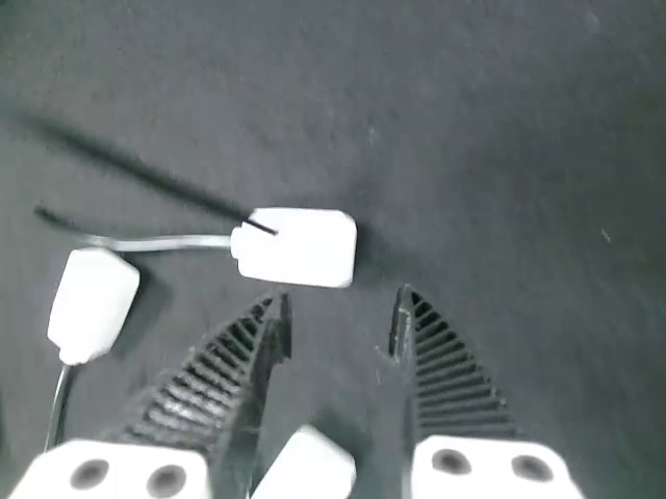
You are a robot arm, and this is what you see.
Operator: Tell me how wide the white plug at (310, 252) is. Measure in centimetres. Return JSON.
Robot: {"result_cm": 3}
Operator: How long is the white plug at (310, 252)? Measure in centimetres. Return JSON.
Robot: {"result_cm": 6}
